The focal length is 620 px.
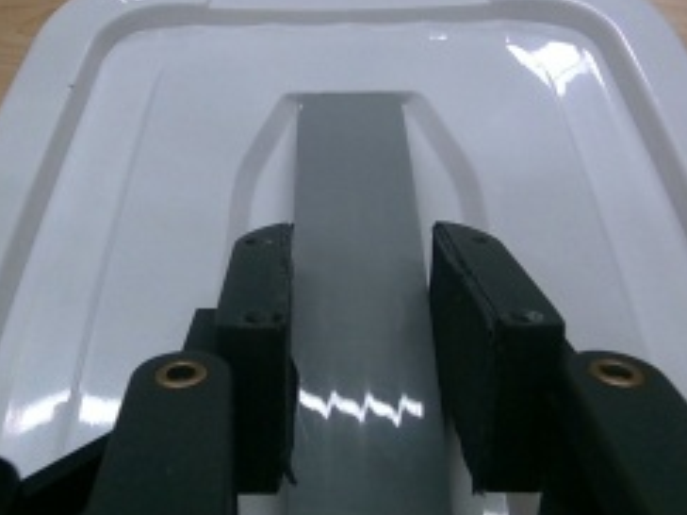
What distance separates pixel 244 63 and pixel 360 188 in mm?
69

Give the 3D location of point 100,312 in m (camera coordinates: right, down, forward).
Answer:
(-0.050, 0.011, 0.124)

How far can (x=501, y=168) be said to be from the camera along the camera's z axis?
0.15 meters

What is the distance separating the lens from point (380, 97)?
150 mm

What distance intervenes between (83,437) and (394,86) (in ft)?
0.37

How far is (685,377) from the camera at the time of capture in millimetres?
119

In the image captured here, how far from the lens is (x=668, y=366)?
12.0 cm

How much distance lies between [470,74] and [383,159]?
54 millimetres

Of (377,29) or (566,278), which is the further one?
(377,29)

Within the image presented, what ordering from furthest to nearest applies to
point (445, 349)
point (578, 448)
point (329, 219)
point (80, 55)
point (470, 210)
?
point (80, 55) > point (470, 210) > point (329, 219) > point (445, 349) > point (578, 448)

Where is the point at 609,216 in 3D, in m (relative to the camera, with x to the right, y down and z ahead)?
(0.059, -0.009, 0.140)

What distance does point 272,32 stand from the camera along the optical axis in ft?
0.58

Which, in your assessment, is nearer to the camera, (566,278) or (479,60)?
(566,278)

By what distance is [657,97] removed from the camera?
161 mm

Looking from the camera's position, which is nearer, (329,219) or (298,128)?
(329,219)

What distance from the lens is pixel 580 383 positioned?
7.0 cm

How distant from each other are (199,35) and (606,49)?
0.12m

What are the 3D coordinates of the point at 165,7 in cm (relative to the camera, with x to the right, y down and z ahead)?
(-5.3, -7.4, 17.8)

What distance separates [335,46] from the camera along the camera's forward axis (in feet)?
0.57

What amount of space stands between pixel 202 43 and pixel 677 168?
0.13m

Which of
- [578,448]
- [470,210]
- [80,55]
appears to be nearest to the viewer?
[578,448]

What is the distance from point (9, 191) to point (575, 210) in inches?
5.11

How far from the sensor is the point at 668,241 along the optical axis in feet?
0.45
